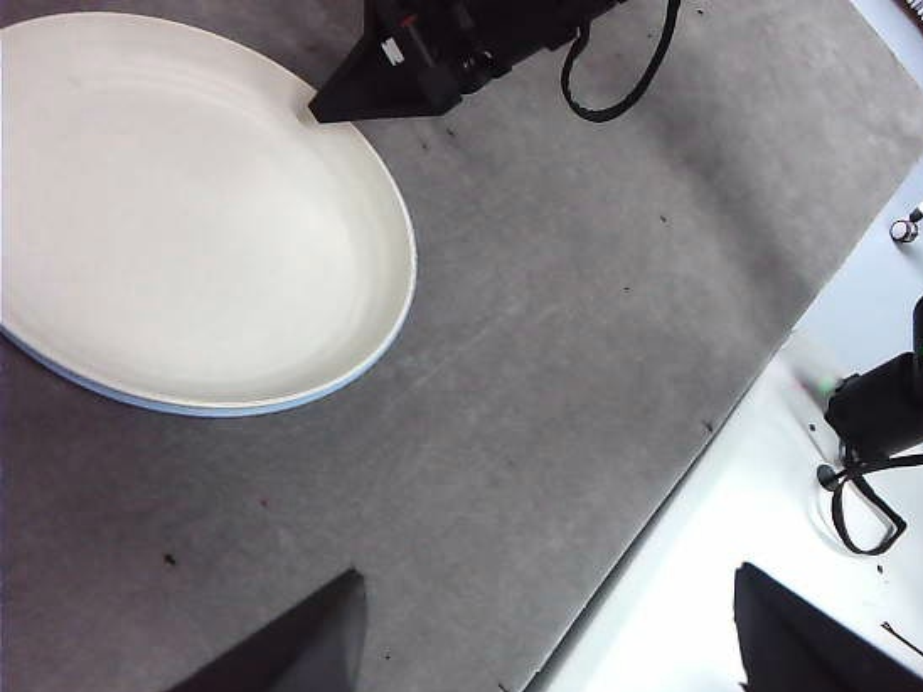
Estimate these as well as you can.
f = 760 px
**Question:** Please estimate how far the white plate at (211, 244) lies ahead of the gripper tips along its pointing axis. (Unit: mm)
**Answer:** 265 mm

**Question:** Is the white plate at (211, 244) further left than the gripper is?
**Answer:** Yes

